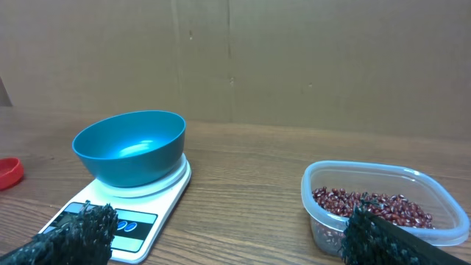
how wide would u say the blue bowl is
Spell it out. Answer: fourteen centimetres
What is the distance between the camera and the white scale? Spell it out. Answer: thirty-four centimetres
